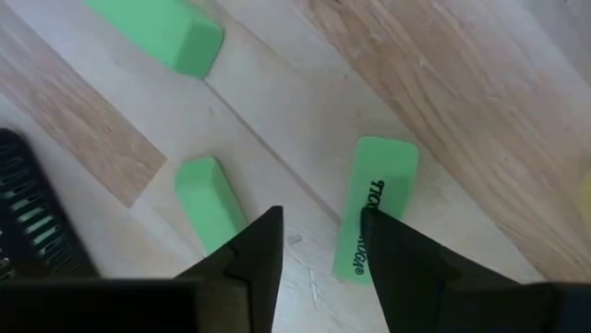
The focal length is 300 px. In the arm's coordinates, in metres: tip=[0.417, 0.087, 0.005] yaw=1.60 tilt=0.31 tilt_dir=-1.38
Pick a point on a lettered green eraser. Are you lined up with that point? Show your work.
Lettered green eraser: at (388, 169)
Spot straight below the gripper: (331, 201)
Gap right in the picture ~ 0.020 m
Gap up in the picture ~ 0.019 m
Picture right, in the arm's axes = (cos(yaw), sin(yaw)) = (cos(1.60), sin(1.60)) = (-0.029, 1.000)
Picture up, in the arm's axes = (-sin(yaw), cos(yaw)) = (-1.000, -0.029)
Move = gap right * picture right + gap up * picture up = 0.020 * (-0.029, 1.000) + 0.019 * (-1.000, -0.029) = (-0.020, 0.019) m
New position = tip + move = (0.417, 0.087) + (-0.020, 0.019) = (0.397, 0.106) m
Length of the move = sqrt((-0.020)**2 + 0.019**2) = 0.028 m
Lined up (within 0.02 m)? 0.028 >= 0.02, so no
